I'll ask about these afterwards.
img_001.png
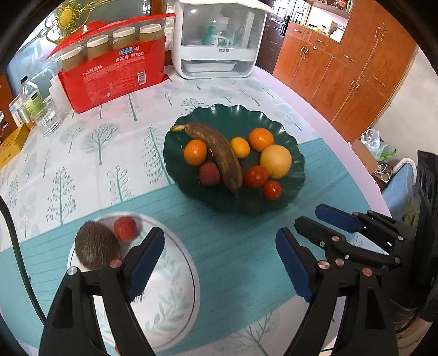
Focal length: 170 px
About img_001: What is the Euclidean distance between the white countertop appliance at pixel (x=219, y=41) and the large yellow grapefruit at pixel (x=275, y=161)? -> 38.1 centimeters
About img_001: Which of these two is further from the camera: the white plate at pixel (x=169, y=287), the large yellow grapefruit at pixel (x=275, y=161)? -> the large yellow grapefruit
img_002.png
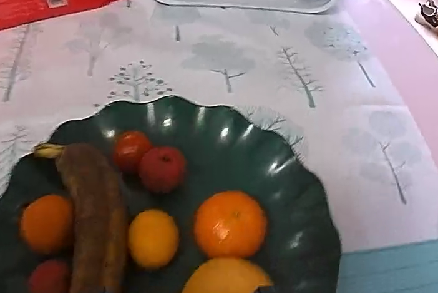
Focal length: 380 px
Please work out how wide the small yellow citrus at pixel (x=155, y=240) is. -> 3.1 centimeters
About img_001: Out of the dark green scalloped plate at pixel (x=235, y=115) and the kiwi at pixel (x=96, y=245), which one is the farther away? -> the dark green scalloped plate
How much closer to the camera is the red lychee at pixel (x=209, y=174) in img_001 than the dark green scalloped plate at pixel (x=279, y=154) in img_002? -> 4.7 centimeters
